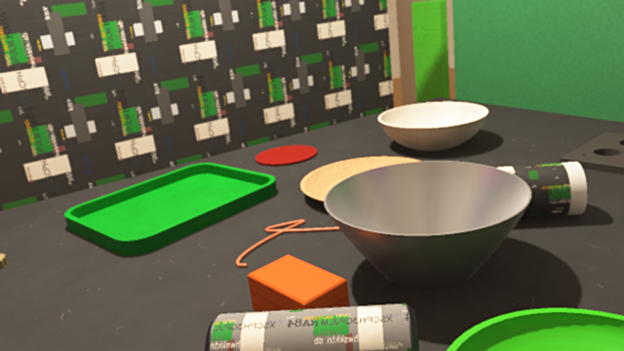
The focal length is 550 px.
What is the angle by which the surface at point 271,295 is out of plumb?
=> ~0°
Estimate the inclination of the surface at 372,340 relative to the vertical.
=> ~45°
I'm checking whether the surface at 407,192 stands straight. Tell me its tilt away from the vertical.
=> ~31°
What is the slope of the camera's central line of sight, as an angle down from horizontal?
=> ~18°
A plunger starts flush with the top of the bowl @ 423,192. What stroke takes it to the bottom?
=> ~0.069m
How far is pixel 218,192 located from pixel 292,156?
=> ~0.164m
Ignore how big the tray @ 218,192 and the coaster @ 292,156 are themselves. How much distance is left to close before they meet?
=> ~0.064m
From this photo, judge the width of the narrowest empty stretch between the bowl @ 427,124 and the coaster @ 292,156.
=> ~0.111m
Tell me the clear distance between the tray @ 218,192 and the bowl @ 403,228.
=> ~0.190m
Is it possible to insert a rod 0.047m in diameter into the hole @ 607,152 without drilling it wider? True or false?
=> false
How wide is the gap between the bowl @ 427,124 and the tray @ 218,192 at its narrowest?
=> ~0.195m
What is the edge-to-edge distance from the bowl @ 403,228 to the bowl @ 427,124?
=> ~0.228m
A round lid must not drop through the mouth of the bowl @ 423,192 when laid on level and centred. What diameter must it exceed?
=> ~0.171m
